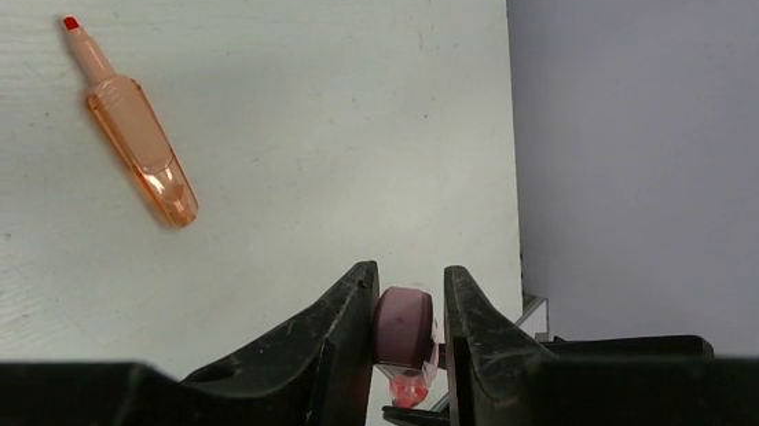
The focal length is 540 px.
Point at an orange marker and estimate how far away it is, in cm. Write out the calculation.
Position in the image: (117, 101)
Opposite edges: (65, 20), (193, 219)
Size in the image = sqrt((193 - 65)^2 + (219 - 20)^2) = 237 px
Physical size: about 11.5 cm
Distance from the camera = focal length * physical size / size in the image = 540 * 11.5 / 237 = 26.2 cm
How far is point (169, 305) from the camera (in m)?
0.312
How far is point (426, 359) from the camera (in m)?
0.138
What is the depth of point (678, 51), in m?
0.601
